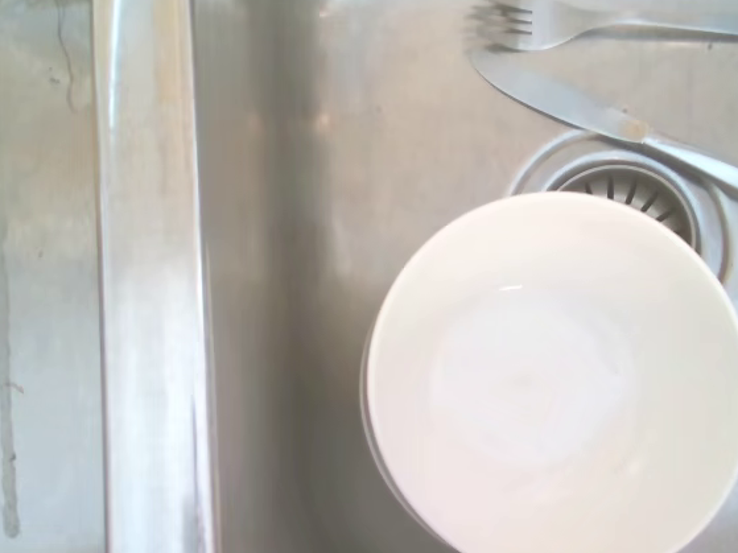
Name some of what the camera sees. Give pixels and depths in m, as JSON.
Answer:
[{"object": "white bowl", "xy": [557, 388], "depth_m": 0.333}, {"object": "fork", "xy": [560, 21], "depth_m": 0.421}]

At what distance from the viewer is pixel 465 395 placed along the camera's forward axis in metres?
0.33

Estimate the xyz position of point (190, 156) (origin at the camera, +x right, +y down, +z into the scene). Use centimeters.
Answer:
(-5.1, -3.5, 23.0)

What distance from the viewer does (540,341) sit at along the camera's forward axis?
1.097 ft

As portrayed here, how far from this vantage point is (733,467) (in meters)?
0.30

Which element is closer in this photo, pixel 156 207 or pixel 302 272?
pixel 156 207

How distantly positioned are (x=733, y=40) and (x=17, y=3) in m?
0.38

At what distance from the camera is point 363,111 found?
0.42m

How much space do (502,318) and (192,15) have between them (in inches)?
6.81

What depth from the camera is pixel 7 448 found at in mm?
398

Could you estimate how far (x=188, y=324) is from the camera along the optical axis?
22.2 centimetres

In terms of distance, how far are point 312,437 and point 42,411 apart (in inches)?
5.35

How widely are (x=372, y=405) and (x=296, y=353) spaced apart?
0.09m

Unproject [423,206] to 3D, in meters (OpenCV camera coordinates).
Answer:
(0.028, -0.036, 0.412)

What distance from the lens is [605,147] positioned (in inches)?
16.35

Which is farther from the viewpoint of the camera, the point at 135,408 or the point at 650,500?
the point at 650,500

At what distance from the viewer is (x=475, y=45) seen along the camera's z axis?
420 millimetres
